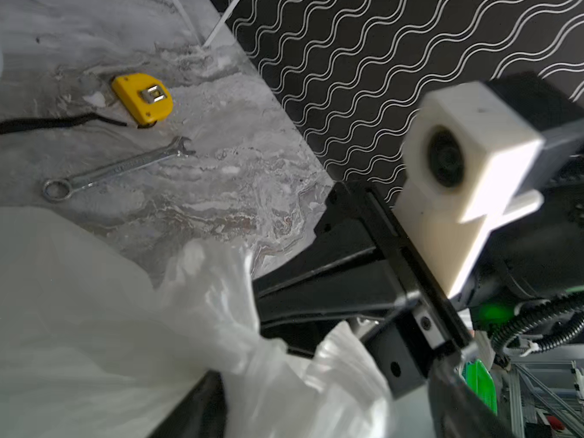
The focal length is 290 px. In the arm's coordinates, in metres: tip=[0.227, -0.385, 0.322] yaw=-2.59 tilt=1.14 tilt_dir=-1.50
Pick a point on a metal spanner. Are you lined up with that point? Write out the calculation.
Metal spanner: pixel (57, 189)
Going straight down, the gripper lands at: (102, 379)
Error right in the image ≈ -0.088 m
Error up in the image ≈ 0.164 m
Image right, in the arm's axes = (cos(yaw), sin(yaw)) = (cos(-2.59), sin(-2.59)) = (-0.852, -0.524)
Image up, in the arm's axes = (-sin(yaw), cos(yaw)) = (0.524, -0.852)
Move = error right × image right + error up × image up = -0.088 × (-0.852, -0.524) + 0.164 × (0.524, -0.852) = (0.161, -0.094) m
New position = tip + move = (0.227, -0.385) + (0.161, -0.094) = (0.388, -0.479) m
Distance to move = √(0.161² + (-0.094)²) = 0.186 m
Lined up (within 0.02 m)? 0.186 ≥ 0.02, so no
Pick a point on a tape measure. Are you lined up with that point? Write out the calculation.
Tape measure: pixel (140, 92)
Going straight down, the gripper lands at: (102, 379)
Error right in the image ≈ -0.056 m (as if seen from straight overhead; perspective puts the point's pixel right of the landing spot)
Error up in the image ≈ 0.302 m
Image right, in the arm's axes = (cos(yaw), sin(yaw)) = (cos(-2.59), sin(-2.59)) = (-0.852, -0.524)
Image up, in the arm's axes = (-sin(yaw), cos(yaw)) = (0.524, -0.852)
Move = error right × image right + error up × image up = -0.056 × (-0.852, -0.524) + 0.302 × (0.524, -0.852) = (0.206, -0.228) m
New position = tip + move = (0.227, -0.385) + (0.206, -0.228) = (0.433, -0.613) m
Distance to move = √(0.206² + (-0.228)²) = 0.307 m
Lined up (within 0.02 m)? 0.307 ≥ 0.02, so no
